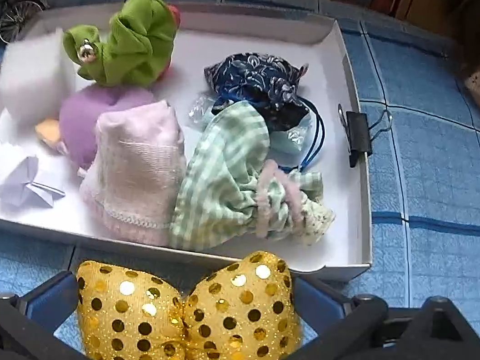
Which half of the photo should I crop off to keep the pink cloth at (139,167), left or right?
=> right
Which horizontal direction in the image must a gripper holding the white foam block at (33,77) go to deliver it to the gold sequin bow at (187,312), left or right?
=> right
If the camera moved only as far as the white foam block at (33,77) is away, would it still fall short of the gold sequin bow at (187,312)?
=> no
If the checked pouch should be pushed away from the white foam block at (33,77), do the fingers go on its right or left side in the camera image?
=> left
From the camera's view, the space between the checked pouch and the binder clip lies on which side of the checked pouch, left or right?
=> right
